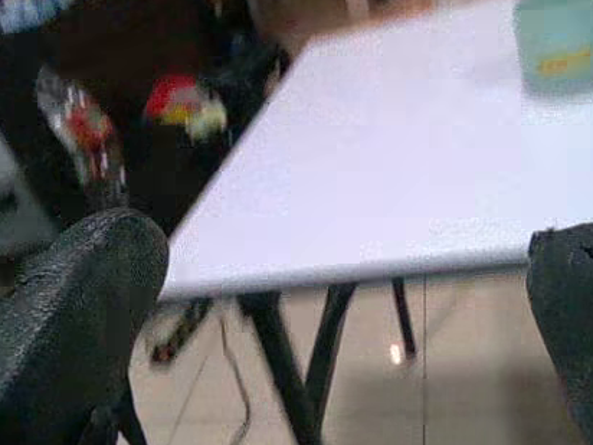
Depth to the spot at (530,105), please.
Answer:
Roughly 51.8 centimeters from the viewpoint.
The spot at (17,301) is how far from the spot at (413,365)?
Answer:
Best guess: 111.0 centimeters.
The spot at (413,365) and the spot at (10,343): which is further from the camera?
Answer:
That would be the spot at (413,365).
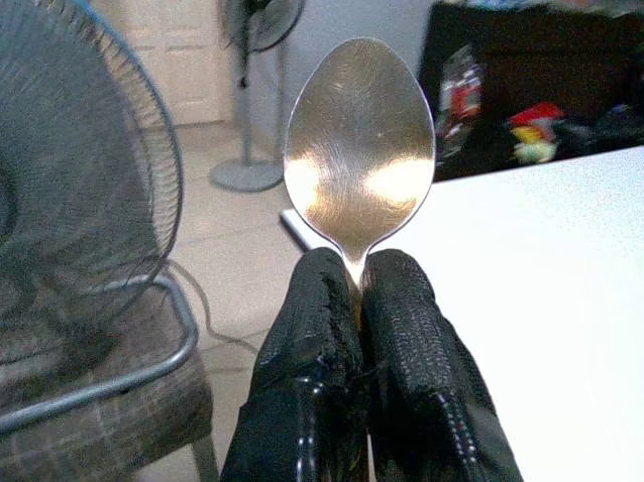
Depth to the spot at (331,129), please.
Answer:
Roughly 11.6 centimeters from the viewpoint.
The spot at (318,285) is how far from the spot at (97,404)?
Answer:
Best guess: 58.7 centimeters.
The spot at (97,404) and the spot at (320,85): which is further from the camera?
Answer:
That would be the spot at (97,404).
